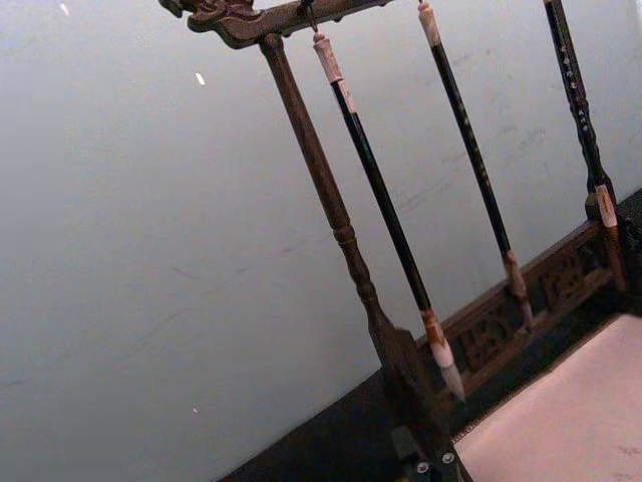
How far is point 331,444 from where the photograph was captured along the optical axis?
32.9 centimetres

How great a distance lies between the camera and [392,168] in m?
0.415

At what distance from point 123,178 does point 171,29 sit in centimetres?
12.8

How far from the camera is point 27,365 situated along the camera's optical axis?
13.08 inches

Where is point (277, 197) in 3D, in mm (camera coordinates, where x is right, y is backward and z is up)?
(-43, -378, 36)

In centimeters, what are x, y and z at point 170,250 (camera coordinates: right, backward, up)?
(-13.7, -35.4, -1.4)

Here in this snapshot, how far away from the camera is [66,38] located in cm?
29.7

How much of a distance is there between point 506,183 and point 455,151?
0.277ft

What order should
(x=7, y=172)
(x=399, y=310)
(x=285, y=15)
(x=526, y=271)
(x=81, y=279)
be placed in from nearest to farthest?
(x=285, y=15)
(x=526, y=271)
(x=7, y=172)
(x=81, y=279)
(x=399, y=310)

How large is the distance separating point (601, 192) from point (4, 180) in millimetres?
451

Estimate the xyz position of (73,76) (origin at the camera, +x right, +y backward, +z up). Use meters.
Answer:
(-0.193, -0.303, 0.123)

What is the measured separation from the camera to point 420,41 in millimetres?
398

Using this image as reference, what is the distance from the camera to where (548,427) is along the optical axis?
0.239m

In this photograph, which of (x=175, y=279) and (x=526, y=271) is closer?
(x=526, y=271)

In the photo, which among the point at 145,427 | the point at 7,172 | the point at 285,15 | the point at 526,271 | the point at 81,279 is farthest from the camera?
the point at 145,427

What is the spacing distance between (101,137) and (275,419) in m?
0.322

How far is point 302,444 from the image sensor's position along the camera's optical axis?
330 millimetres

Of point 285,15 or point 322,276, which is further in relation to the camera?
point 322,276

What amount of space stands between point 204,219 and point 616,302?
340 millimetres

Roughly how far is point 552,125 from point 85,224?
51.6 centimetres

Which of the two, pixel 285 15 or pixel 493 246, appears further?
pixel 493 246

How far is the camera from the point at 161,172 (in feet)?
1.111

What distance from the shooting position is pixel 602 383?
0.806ft
